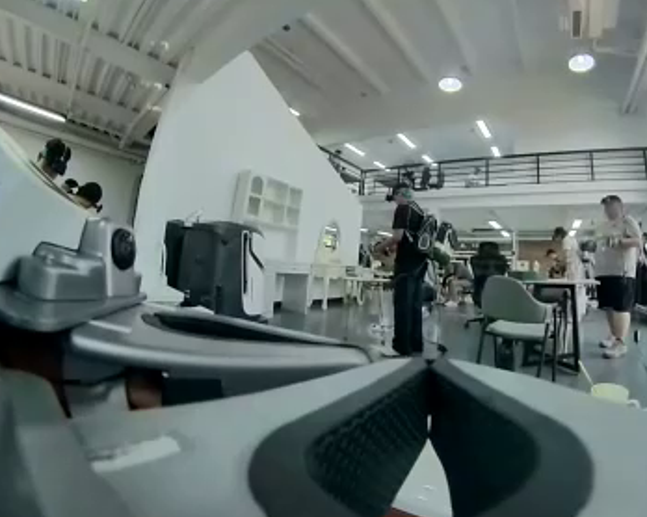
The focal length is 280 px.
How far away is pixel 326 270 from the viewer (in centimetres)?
489.7

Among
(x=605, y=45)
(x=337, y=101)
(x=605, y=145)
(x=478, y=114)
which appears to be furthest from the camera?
(x=337, y=101)

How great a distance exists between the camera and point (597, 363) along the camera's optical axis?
5.245 ft

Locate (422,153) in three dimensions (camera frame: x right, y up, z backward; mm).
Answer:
(2626, 2924, -7028)

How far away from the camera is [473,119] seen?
549.5 centimetres

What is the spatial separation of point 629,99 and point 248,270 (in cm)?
741.4

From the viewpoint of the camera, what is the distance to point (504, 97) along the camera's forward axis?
16.318ft

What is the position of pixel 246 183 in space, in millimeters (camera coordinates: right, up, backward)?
(-1065, 976, -3846)

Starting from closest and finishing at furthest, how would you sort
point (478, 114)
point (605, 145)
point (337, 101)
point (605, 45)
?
1. point (605, 45)
2. point (605, 145)
3. point (478, 114)
4. point (337, 101)

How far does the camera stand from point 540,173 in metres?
4.677

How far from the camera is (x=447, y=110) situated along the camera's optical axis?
589.6cm

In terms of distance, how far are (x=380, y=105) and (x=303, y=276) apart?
5.465m

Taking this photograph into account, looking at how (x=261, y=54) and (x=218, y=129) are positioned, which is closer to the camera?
(x=218, y=129)

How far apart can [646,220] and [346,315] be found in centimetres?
661.3

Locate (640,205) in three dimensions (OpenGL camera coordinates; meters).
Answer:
(6.274, 0.901, -3.150)

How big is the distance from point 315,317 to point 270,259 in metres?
1.000

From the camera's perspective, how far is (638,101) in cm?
268.7

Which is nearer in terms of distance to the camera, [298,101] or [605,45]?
[605,45]

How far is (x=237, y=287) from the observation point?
8.660 feet

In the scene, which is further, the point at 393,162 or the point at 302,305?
the point at 393,162

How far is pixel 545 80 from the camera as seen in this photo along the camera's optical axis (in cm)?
423.6

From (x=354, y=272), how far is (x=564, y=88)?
20.955 ft

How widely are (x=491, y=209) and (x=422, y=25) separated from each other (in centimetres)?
441.6
